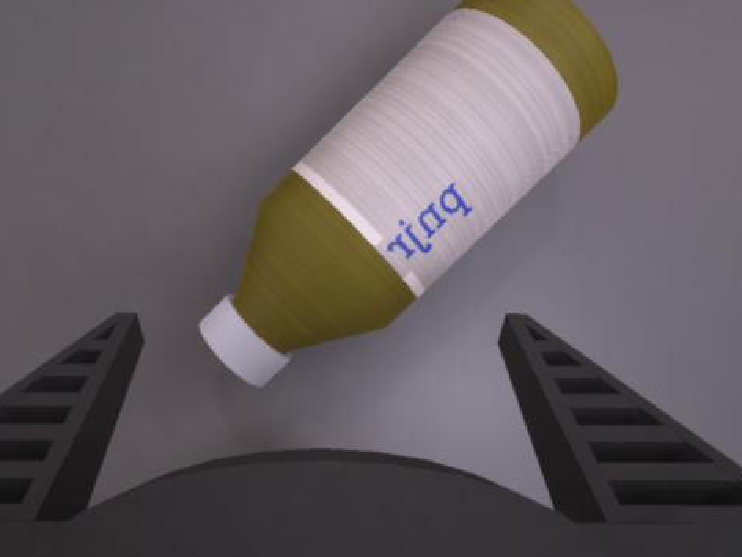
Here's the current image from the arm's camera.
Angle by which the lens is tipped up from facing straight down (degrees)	4
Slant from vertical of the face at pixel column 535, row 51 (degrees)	87
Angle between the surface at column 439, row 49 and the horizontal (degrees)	46
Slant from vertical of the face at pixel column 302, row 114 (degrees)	90
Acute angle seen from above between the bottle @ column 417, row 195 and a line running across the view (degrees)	44
